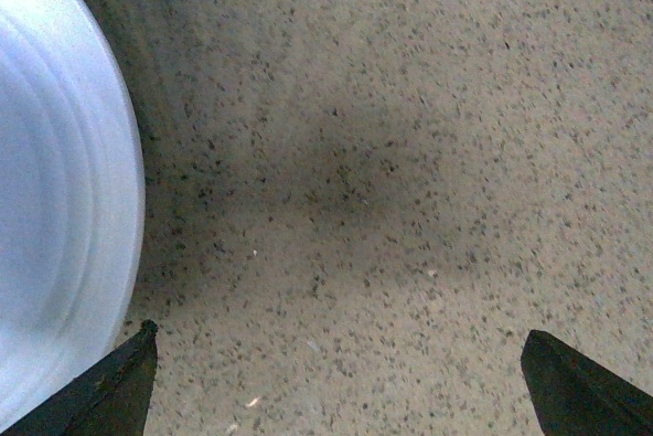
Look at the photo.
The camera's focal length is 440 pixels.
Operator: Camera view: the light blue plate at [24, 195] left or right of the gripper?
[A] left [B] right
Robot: A
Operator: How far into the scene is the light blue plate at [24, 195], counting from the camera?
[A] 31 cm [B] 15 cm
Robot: B
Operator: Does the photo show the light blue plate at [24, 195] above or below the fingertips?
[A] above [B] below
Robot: A
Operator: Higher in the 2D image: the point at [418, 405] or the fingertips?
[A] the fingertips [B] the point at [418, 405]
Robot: A
